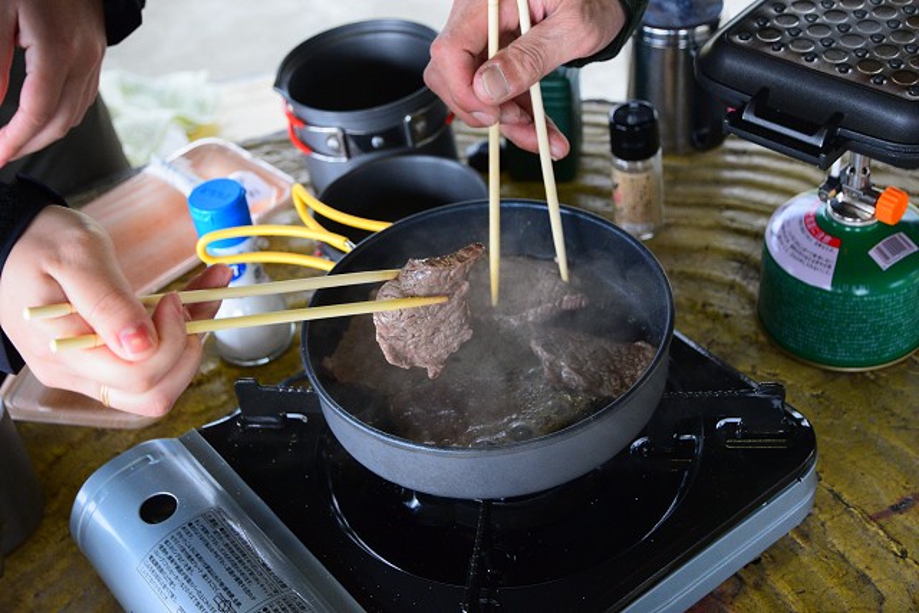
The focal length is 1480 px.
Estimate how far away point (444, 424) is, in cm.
76.6
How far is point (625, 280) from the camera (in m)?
0.816
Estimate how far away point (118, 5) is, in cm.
97.2
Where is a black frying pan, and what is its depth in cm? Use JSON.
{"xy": [534, 452], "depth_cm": 69.5}
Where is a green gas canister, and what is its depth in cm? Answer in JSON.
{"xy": [843, 276], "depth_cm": 82.7}
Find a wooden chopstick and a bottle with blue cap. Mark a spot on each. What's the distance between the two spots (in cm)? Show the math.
Wooden chopstick: pixel (270, 319), depth ~ 71.4 cm
Bottle with blue cap: pixel (229, 216), depth ~ 90.4 cm
Gap in the image plane ~ 7.9 cm
Depth gap = 90.4 - 71.4 = 19.0 cm
Distance = sqrt(gap in the image plane**2 + depth gap**2) = sqrt(7.9**2 + 19.0**2) = 20.6 cm
